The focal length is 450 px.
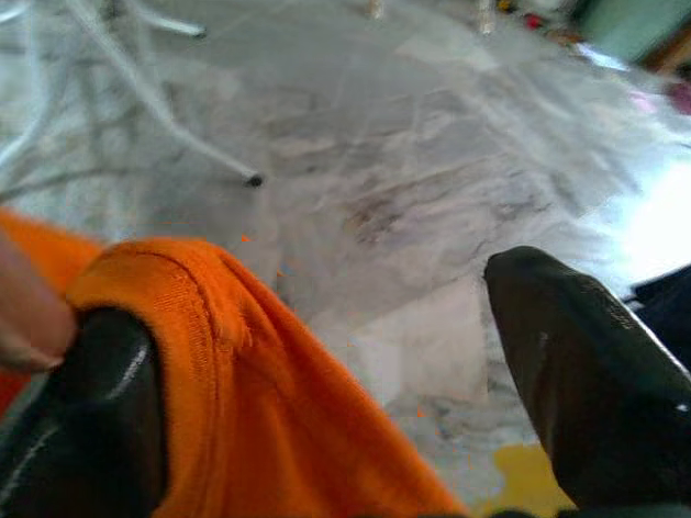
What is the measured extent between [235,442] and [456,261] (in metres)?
1.108

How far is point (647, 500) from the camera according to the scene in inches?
2.49

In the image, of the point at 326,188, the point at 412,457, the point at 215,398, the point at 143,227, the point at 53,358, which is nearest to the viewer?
the point at 53,358

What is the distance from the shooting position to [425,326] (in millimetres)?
1041

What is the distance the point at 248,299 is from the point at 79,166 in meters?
1.046

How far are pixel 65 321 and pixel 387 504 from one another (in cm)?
7.6

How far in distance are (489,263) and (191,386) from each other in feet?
0.230

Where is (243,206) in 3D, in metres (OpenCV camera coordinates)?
(-0.237, -0.121, 1.038)

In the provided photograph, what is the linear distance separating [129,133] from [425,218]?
76.2cm

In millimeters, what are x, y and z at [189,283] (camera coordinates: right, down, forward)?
(-28, 5, 81)

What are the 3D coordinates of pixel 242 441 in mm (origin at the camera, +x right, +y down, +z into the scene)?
(-23, 41, 102)

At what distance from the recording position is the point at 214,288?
88 millimetres

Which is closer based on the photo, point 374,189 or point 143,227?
point 143,227

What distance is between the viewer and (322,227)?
1081 mm

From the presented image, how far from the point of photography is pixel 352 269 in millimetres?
1051

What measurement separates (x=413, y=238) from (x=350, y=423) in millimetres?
1070

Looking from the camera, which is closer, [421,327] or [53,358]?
[53,358]

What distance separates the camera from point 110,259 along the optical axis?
83 millimetres

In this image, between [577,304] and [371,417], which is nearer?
[577,304]

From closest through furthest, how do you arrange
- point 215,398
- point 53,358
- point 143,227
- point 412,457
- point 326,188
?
point 53,358 → point 215,398 → point 412,457 → point 143,227 → point 326,188

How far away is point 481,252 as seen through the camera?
3.955 feet

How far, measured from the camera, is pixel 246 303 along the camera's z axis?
102mm

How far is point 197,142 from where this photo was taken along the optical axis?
0.969 m
